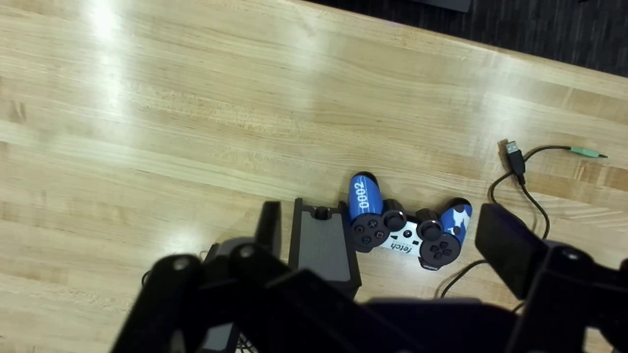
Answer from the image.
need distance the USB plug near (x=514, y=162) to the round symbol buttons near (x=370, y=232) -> approximately 7.7 inches
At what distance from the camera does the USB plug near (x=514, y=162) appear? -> approximately 17.1 inches
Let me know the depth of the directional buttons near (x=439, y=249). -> approximately 17.0 inches
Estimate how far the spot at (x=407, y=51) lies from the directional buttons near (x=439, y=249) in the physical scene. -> approximately 9.4 inches
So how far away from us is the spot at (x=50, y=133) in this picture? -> approximately 17.5 inches
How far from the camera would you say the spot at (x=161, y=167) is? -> approximately 17.9 inches
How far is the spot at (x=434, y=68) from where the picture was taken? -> approximately 16.6 inches
